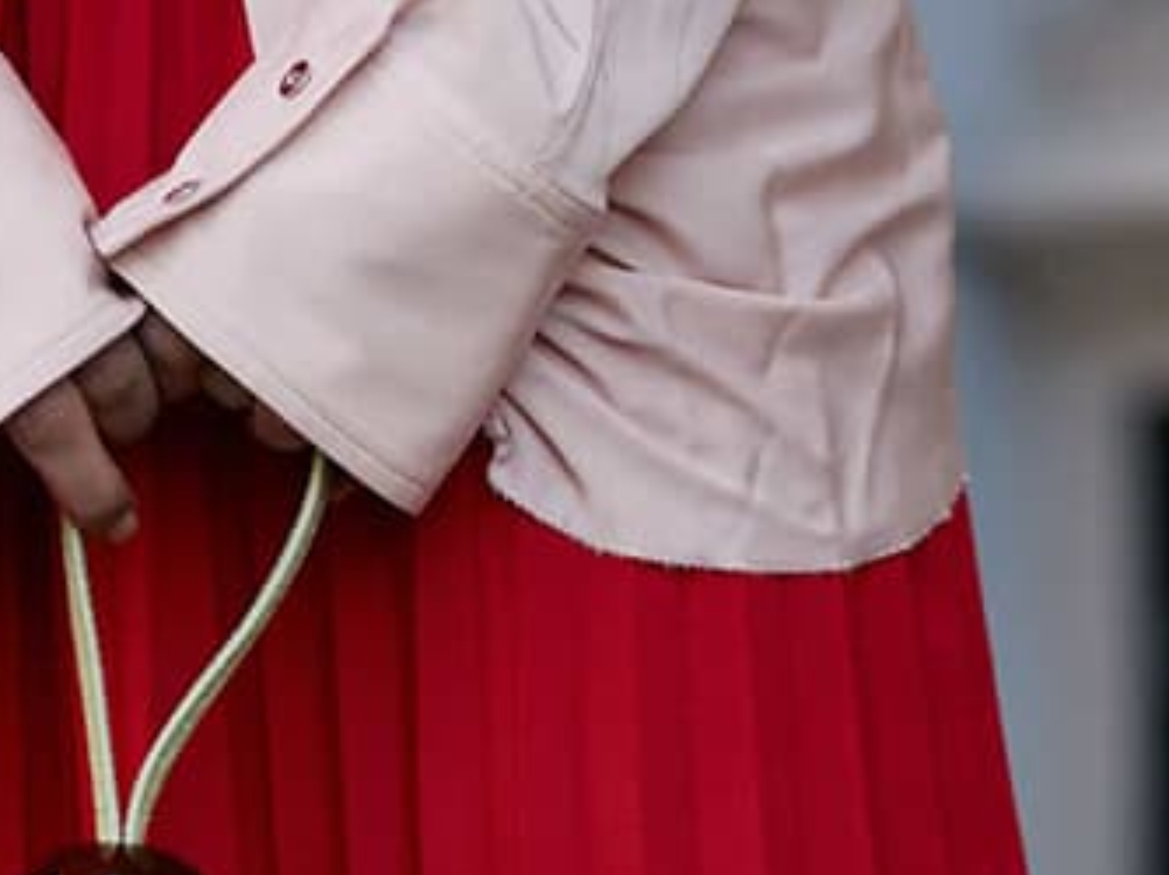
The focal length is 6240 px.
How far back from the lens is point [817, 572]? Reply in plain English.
Close to 1.53 m.
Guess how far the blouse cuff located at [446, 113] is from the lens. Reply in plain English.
It's 1.47 m away.
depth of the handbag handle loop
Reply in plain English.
Approximately 1.49 m.
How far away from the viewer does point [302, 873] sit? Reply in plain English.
Approximately 1.54 m.
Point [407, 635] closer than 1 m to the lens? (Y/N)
N
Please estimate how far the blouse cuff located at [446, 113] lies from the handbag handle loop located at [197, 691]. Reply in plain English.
Estimated: 0.15 m.
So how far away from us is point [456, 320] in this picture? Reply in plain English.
Depth: 1.48 m.
